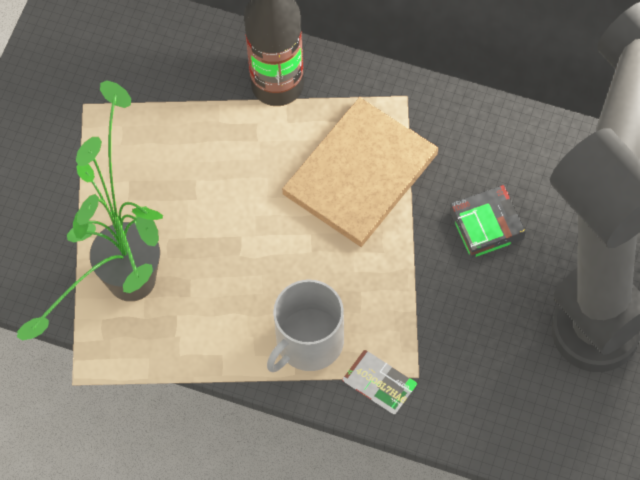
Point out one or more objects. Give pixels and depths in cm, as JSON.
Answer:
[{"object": "mug", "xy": [307, 326], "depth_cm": 260.7}]

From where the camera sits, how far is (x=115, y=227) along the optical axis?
97.58 inches

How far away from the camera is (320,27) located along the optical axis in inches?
119.93

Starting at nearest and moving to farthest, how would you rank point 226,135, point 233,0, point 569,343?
point 569,343
point 226,135
point 233,0

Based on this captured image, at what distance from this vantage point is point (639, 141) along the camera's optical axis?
7.113ft

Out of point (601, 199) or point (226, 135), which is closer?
point (601, 199)

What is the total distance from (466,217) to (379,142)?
6.62 inches

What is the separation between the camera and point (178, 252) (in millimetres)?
2661

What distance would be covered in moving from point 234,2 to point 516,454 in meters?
0.94

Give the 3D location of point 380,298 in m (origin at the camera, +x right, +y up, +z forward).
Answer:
(0.082, -0.080, 2.627)

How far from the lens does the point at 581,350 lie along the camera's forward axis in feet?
8.38

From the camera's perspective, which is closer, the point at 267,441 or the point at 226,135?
the point at 226,135

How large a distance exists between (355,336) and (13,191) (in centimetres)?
52.7

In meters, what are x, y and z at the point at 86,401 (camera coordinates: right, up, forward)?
(-0.393, -0.272, 3.251)

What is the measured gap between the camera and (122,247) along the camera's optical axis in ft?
8.33

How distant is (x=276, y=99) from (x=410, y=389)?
467 mm

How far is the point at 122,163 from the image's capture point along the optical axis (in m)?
2.72

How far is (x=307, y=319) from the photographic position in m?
2.61
